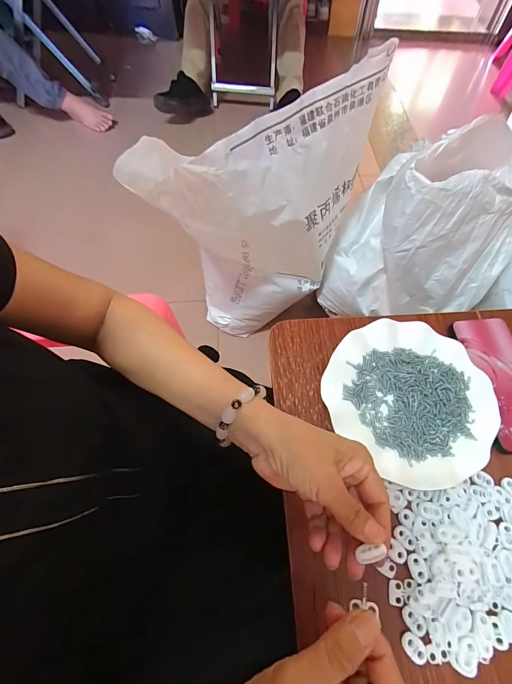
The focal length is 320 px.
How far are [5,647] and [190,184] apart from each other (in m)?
0.56

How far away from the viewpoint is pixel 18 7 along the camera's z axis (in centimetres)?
120.9

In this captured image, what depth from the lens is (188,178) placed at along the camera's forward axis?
0.51 metres

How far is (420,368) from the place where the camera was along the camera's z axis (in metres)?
0.36

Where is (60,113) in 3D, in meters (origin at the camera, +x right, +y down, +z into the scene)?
(-0.781, -0.929, 1.423)

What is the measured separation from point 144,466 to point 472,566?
1.148ft

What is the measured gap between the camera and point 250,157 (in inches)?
20.74

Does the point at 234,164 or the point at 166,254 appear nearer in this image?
the point at 234,164

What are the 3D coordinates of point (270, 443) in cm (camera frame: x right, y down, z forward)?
(1.3, 7.7, 24.3)

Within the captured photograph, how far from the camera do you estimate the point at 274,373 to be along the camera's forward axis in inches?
15.06

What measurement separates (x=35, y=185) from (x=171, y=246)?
610 millimetres

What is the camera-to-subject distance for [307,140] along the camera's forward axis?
0.55 m

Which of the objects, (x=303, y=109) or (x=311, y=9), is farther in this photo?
(x=311, y=9)

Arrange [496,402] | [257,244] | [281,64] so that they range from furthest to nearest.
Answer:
[281,64] → [257,244] → [496,402]

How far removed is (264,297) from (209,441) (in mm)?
514

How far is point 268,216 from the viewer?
605 mm

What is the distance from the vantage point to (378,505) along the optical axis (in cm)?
24.5

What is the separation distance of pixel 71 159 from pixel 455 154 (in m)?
1.55

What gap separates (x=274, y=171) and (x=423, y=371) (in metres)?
0.41

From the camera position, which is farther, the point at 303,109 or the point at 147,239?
the point at 147,239

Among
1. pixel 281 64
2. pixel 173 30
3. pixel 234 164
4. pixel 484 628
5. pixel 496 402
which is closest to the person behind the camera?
pixel 484 628

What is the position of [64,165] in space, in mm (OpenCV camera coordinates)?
(-823, -774, 1528)

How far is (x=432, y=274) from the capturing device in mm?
624
